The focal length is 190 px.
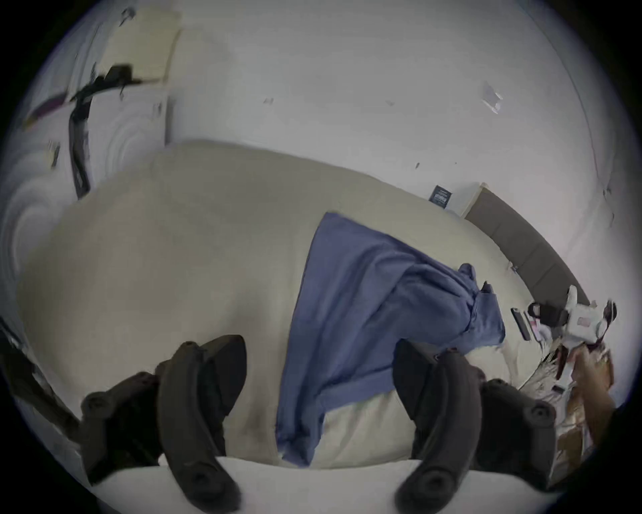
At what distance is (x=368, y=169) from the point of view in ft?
3.54

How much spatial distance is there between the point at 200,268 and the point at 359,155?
106.9cm

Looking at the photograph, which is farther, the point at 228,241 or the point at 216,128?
the point at 216,128

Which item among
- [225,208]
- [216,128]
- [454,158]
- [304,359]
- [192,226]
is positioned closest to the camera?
[304,359]

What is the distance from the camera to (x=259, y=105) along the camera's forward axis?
0.79 m

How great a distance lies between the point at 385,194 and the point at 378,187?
0.08 meters

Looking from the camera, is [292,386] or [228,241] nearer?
[292,386]

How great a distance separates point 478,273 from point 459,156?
3.144ft

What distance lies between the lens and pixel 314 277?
317 millimetres

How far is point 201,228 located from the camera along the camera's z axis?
0.32 meters

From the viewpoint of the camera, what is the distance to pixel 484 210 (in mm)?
1023

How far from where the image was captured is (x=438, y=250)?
563 millimetres

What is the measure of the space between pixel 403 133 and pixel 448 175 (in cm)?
48.0

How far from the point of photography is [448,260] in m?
0.54

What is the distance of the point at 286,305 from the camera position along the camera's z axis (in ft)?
0.88

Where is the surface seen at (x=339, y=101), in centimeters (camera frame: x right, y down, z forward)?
(9.9, -85.0, 80.1)

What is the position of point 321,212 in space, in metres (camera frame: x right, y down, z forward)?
(0.000, -0.119, 0.495)

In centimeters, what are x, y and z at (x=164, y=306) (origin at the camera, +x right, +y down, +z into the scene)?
(-21.8, 6.7, 19.8)

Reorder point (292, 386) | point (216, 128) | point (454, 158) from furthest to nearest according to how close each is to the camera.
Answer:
point (454, 158) → point (216, 128) → point (292, 386)

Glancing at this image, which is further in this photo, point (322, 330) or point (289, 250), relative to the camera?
point (289, 250)

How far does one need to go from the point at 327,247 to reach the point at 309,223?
0.09 meters

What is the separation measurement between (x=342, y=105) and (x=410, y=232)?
80.4cm

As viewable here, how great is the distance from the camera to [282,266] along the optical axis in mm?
319
